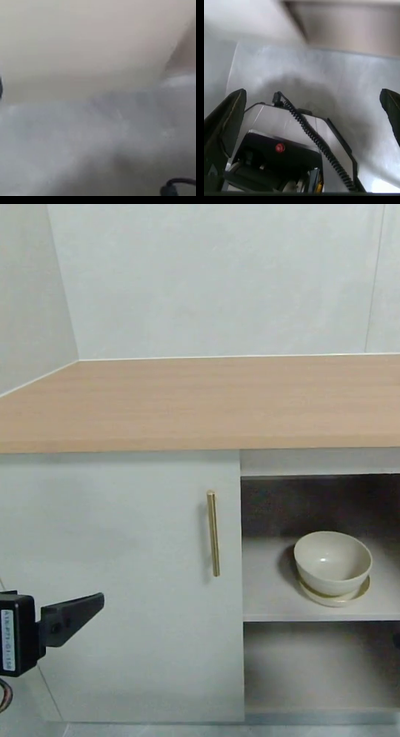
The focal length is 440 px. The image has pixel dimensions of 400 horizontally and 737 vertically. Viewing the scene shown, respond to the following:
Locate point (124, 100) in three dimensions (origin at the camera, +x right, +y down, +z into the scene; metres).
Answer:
(0.048, 0.003, 0.774)

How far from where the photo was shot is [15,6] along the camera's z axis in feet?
1.113

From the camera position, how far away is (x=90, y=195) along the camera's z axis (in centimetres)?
74.4

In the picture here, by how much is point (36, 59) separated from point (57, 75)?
2.40 inches

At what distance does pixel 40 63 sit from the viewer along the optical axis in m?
0.465

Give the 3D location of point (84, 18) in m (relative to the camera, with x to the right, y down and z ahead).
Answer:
(-0.012, -0.070, 0.386)

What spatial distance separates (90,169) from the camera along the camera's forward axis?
2.457 ft

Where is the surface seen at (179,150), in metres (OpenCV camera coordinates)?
(0.145, 0.094, 0.771)

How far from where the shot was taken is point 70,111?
75.9cm

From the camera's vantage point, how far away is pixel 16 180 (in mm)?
729

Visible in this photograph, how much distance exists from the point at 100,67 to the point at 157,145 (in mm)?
295

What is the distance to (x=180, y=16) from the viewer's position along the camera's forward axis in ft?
1.436

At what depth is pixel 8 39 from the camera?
0.394 meters

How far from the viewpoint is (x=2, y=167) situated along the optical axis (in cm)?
72.8
